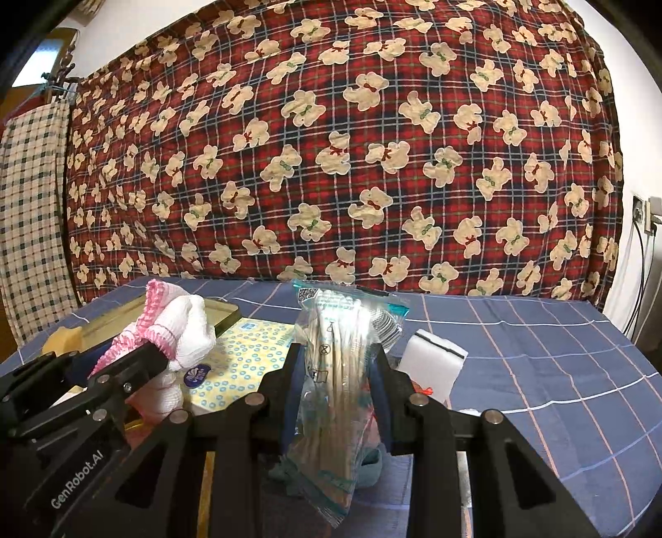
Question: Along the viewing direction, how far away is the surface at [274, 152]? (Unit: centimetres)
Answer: 39 centimetres

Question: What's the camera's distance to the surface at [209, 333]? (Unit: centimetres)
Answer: 13 centimetres

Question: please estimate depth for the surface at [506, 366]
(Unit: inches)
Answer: 10 inches

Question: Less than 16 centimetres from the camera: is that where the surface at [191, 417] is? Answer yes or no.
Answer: yes

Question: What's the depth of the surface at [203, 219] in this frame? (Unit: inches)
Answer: 18 inches

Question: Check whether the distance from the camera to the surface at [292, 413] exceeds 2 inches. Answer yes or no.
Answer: yes

